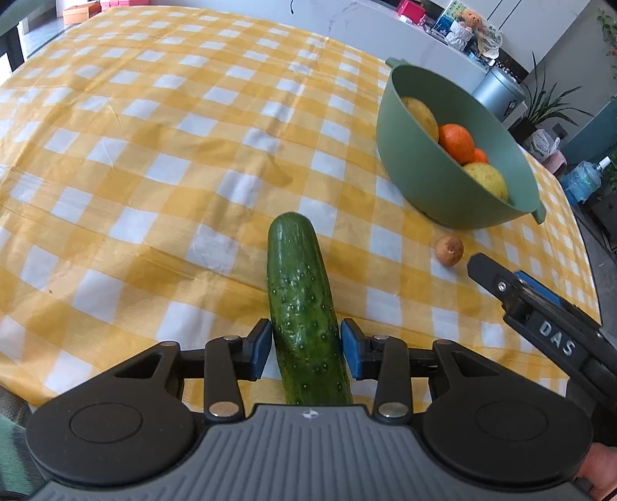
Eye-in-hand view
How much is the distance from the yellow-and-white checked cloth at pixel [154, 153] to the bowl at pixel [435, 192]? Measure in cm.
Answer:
That's roughly 23.1 cm.
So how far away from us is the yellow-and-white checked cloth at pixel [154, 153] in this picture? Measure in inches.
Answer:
Estimated at 7.8 in.
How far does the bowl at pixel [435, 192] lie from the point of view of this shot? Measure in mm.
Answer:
The camera is 213 mm from the bowl at pixel [435, 192].
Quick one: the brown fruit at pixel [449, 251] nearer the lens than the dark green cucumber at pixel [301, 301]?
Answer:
no
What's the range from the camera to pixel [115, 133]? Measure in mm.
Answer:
Depth: 195 mm.
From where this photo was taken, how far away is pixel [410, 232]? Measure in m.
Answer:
I'd estimate 0.245 m.
